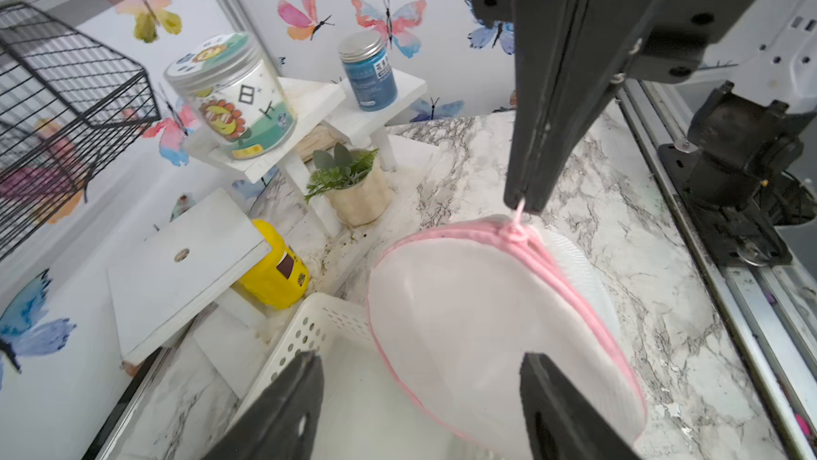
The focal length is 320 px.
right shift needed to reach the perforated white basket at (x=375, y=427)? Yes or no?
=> No
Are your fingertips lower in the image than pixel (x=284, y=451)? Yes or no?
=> No
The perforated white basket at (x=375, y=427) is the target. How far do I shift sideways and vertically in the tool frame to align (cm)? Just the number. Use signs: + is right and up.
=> -4.7, -28.1
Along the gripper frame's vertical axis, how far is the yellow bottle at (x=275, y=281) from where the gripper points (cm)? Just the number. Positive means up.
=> -19.7
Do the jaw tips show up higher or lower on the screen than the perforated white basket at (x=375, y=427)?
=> Higher
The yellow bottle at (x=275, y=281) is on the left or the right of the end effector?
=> left
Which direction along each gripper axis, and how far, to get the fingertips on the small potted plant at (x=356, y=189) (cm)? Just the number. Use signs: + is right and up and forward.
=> -9.2, -12.5, 35.6
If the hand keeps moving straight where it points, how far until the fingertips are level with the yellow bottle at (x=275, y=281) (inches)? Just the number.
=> 9.9
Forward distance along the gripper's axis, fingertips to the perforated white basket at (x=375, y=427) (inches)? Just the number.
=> 5.2
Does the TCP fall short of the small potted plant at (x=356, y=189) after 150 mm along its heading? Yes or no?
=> Yes
